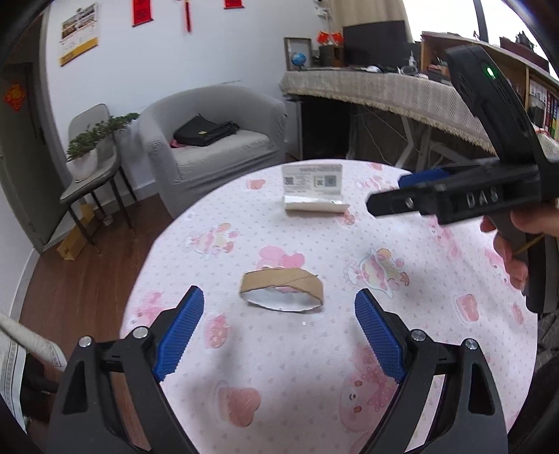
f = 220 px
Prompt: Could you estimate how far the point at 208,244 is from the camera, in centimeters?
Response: Looks like 22.7 cm.

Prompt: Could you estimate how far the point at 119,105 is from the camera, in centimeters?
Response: Looks like 94.0 cm.

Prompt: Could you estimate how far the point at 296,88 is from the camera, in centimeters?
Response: Looks like 128.5 cm.

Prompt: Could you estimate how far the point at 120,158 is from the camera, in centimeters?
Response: Looks like 102.1 cm.

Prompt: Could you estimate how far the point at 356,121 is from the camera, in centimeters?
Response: Looks like 145.3 cm.

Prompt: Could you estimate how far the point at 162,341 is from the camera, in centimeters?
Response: Looks like 6.8 cm.

